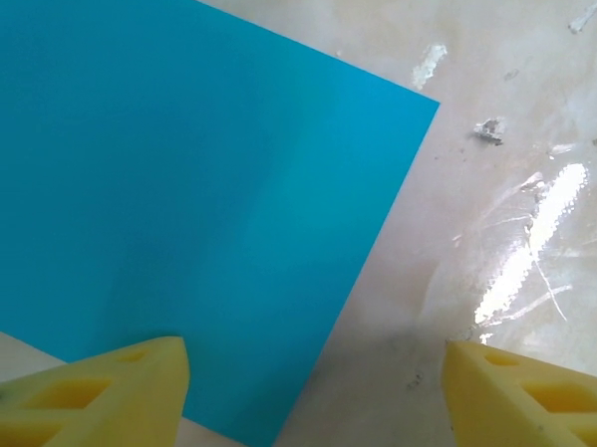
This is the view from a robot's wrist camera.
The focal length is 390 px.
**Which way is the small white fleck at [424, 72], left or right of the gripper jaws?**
Right, judging by the image.

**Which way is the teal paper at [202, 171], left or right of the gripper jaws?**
Left, judging by the image.

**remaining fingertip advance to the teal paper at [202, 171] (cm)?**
Around 2.9 cm forward.

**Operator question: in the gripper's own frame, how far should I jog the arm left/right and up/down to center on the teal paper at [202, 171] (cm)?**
The gripper should go 3.0 cm left and 3.7 cm up.

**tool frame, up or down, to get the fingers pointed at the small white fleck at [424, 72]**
Move up.

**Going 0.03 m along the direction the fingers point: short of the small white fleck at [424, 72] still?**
Yes

